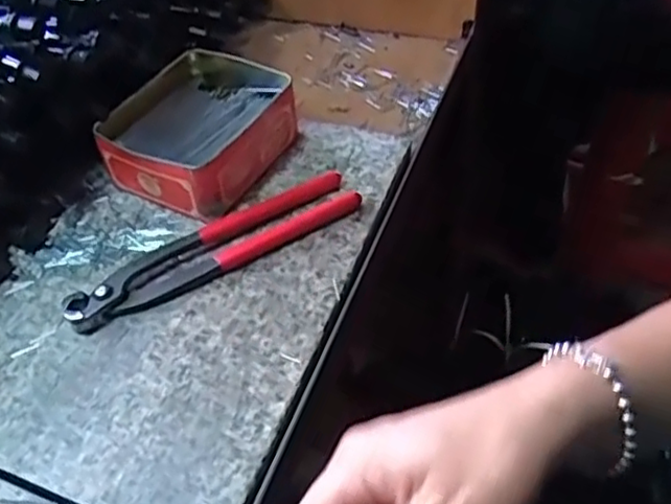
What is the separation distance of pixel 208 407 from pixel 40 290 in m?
0.147

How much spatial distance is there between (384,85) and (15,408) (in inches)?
15.52

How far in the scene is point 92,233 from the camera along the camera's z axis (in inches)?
18.57

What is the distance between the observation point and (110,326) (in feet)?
1.370

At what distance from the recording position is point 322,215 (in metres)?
0.463

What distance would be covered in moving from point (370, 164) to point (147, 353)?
20.6 centimetres

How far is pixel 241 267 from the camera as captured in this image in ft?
1.451

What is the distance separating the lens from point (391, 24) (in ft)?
2.206

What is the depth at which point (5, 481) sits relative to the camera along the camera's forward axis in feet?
1.152

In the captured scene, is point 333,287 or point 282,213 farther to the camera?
point 282,213

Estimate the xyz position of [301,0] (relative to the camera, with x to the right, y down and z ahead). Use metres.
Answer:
(-0.033, -0.245, 0.681)

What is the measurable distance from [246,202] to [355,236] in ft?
0.283

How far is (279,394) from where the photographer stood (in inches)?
14.89

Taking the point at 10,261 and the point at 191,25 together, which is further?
the point at 191,25

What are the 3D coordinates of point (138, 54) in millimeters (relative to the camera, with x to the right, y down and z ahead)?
(-134, -134, 477)

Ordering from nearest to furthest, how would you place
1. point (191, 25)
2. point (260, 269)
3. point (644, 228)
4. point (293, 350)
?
point (293, 350)
point (260, 269)
point (191, 25)
point (644, 228)

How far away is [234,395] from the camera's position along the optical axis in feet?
1.244

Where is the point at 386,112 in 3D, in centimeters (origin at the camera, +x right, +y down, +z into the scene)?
(4.3, -11.8, 58.9)

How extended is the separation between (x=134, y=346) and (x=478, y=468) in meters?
0.225

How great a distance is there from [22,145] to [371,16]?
37.4 cm

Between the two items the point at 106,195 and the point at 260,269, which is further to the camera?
the point at 106,195

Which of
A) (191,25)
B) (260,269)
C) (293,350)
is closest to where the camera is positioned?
(293,350)

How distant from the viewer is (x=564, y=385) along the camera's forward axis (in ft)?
0.937
